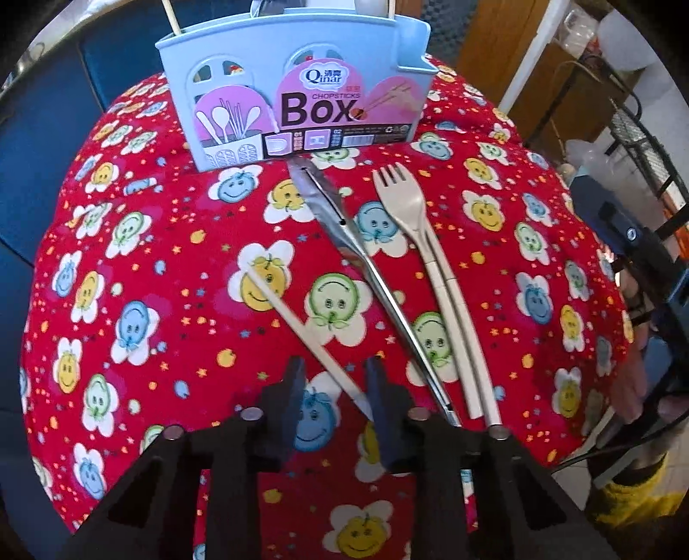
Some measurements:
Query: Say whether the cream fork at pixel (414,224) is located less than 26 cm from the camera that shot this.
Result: yes
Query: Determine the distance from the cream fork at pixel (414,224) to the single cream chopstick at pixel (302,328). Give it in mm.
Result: 89
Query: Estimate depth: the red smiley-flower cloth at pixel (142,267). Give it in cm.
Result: 13.4
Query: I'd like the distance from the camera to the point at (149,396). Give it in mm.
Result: 110
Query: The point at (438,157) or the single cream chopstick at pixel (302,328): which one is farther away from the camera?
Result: point at (438,157)
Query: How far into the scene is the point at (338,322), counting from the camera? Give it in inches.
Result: 5.3
